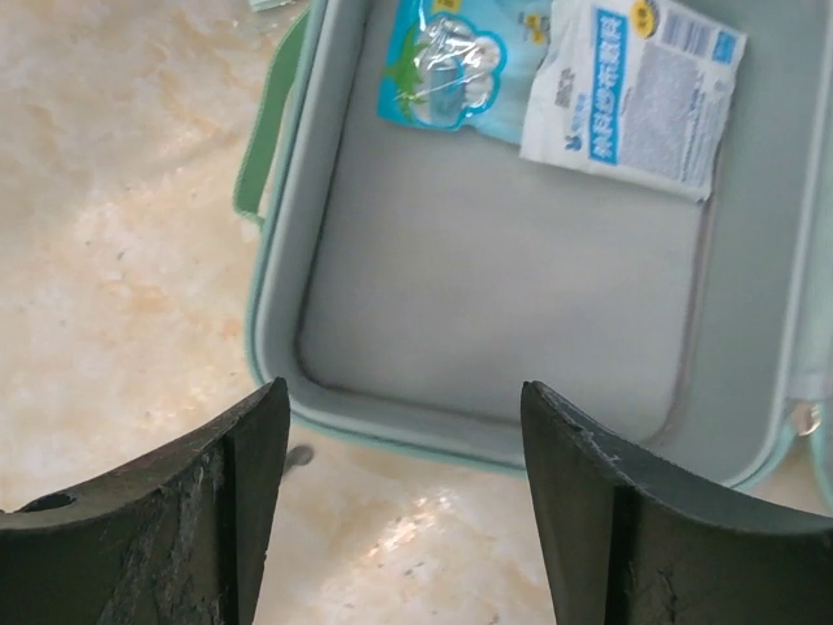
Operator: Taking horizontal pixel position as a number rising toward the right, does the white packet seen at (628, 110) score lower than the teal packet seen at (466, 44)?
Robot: No
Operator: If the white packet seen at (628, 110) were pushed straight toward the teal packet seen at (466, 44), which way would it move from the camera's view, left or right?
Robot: Left
